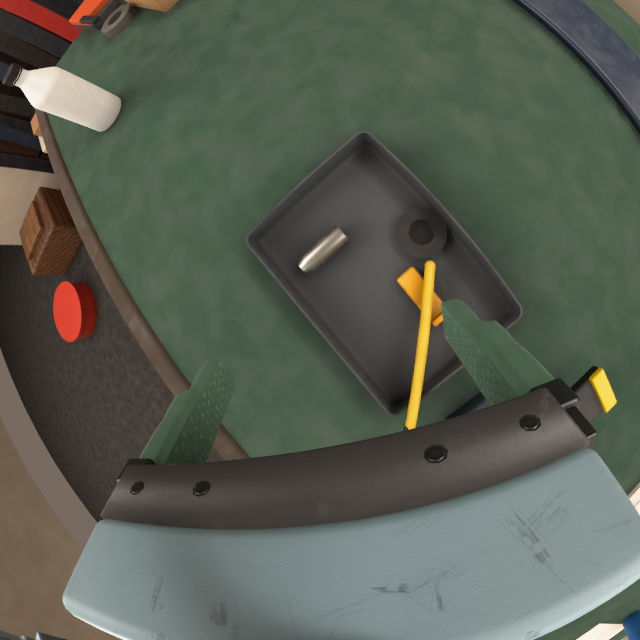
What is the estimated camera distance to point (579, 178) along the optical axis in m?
0.24

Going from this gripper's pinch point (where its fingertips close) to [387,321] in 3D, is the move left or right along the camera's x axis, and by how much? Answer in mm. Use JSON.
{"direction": "right", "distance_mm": 63}

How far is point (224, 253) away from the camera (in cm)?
35.5

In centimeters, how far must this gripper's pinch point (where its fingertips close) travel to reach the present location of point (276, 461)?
9.2

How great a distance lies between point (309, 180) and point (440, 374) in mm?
236

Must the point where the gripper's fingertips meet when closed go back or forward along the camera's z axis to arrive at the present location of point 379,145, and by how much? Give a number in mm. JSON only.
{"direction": "forward", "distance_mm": 119}

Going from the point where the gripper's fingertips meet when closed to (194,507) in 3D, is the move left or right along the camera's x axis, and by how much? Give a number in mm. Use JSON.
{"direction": "left", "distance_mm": 33}

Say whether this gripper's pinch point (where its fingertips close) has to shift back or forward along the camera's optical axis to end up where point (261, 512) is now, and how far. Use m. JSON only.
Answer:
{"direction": "back", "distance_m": 0.100}

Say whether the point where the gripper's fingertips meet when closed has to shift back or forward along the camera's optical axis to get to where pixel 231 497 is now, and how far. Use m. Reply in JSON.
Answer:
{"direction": "back", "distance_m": 0.096}

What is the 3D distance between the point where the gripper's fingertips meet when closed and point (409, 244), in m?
0.19

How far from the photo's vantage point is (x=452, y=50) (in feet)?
0.84

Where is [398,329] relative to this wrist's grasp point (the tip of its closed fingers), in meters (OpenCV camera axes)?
(0.075, -0.004, 0.164)

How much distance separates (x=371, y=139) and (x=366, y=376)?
0.796ft

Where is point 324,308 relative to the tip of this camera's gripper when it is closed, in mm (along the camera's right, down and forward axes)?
(-1, -26, 180)

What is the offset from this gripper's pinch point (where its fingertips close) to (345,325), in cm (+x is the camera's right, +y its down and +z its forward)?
(2.1, -0.8, 17.7)

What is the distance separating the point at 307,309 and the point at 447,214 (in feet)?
0.54

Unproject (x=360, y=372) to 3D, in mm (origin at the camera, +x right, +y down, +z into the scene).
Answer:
(41, 53, 314)

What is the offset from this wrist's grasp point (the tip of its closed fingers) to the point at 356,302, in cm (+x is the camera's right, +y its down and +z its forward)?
(3.2, -3.2, 17.1)

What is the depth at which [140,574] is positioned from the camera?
0.04 m

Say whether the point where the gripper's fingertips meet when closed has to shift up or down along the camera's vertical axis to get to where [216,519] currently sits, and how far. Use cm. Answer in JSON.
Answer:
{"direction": "down", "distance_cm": 2.6}
